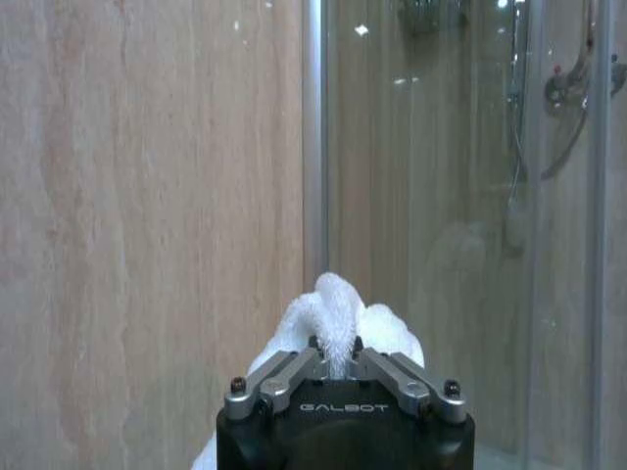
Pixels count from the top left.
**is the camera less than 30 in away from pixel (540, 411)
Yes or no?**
Yes.

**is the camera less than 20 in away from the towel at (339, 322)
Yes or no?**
Yes.

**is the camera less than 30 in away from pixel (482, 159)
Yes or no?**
Yes.

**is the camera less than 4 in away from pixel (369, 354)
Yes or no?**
No.

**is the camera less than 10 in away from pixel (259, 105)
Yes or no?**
No.

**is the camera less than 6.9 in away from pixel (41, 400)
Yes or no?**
No.

